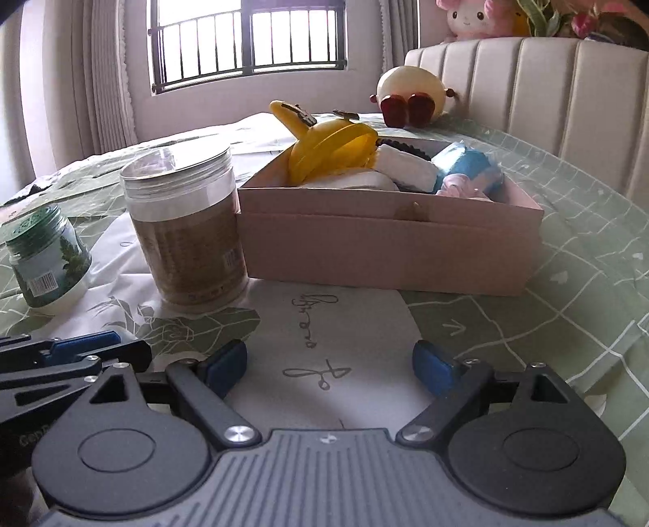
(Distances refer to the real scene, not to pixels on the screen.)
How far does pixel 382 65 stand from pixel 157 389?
2294 millimetres

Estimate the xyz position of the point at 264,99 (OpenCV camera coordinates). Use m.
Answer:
(-0.445, -1.206, 1.800)

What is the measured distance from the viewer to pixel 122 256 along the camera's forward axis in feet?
0.81

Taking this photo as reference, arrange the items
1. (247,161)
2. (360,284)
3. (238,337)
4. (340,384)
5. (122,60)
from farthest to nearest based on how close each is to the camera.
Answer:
(122,60), (247,161), (360,284), (238,337), (340,384)

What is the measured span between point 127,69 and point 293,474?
246.5cm

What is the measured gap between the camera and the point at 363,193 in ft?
0.54

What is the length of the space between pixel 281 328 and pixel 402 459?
0.422 feet

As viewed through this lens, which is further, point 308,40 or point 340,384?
point 308,40

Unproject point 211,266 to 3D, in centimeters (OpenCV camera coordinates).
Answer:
(-7.3, -0.5, 17.9)

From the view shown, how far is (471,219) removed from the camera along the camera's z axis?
0.526 feet

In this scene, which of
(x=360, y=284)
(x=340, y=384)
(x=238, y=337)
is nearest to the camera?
(x=340, y=384)

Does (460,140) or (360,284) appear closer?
(360,284)

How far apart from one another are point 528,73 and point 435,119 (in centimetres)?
35.5

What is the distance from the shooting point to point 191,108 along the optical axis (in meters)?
1.72

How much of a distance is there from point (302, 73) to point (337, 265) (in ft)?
6.86

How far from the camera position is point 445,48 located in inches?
30.81

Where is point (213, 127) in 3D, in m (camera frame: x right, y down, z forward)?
(-0.438, -0.556, 0.990)

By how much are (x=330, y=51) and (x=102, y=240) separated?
2146 mm

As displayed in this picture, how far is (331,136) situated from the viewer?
23.8cm

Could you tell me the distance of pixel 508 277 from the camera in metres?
0.18

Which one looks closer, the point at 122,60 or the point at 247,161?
the point at 247,161

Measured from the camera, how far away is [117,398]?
2.67 inches

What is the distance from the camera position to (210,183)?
0.508 ft
